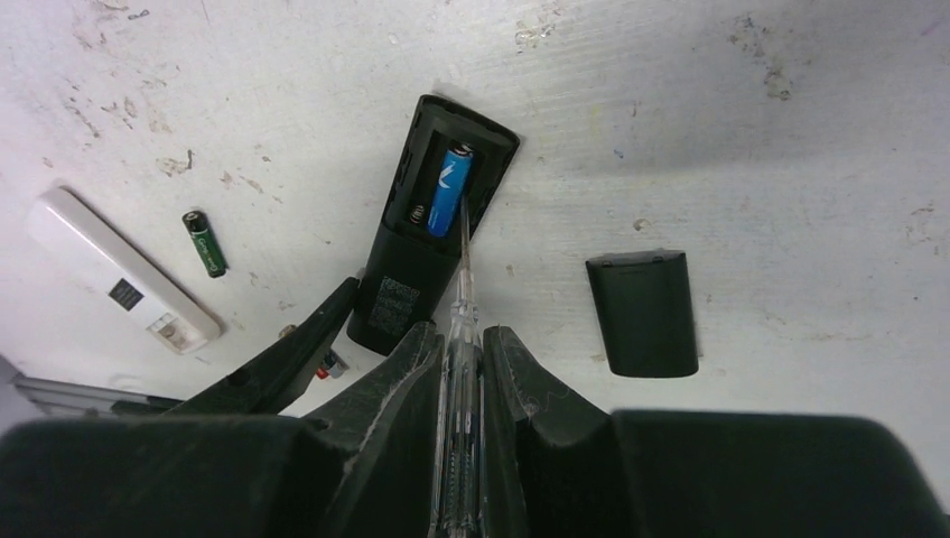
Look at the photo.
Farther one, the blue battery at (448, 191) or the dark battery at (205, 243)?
the dark battery

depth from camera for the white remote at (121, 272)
0.309m

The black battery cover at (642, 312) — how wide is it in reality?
0.039m

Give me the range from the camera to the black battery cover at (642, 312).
0.208m

